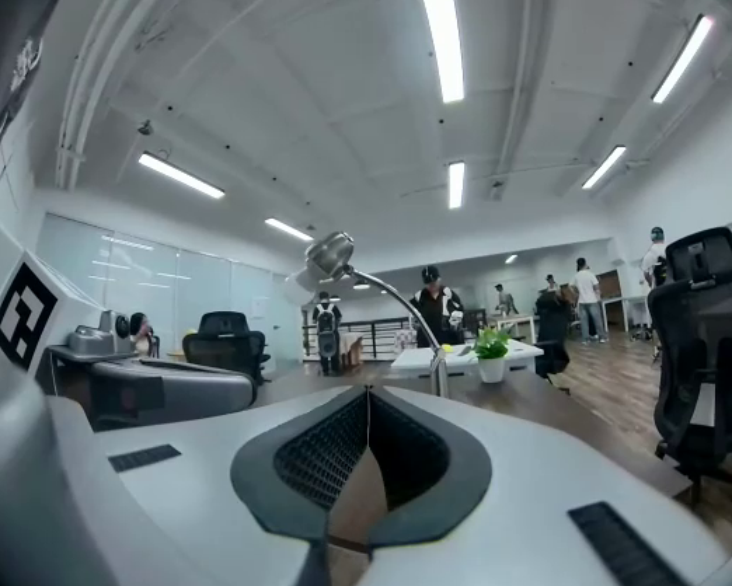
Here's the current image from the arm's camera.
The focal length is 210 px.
Seen from the camera, the lamp at 330,253 lies at a depth of 0.27 metres.
In the comparison between the surface at 550,271 and the surface at 551,152, the closer to the camera is the surface at 551,152.
From the look of it, the surface at 557,163 is 2.57 metres from the camera.
From the lens, the surface at 190,260 is about 2.93 metres away.
The surface at 290,311 has a depth from the camera of 5.09 metres.
In the depth comparison of the surface at 351,348 and the surface at 230,314, the closer one is the surface at 230,314.
